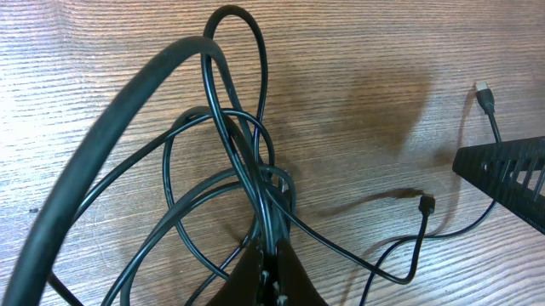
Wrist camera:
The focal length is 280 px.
closest to lens, pixel (522, 212) or pixel (203, 239)	pixel (522, 212)
pixel (375, 144) depth estimate	21 cm
depth at pixel (77, 70)	15 cm
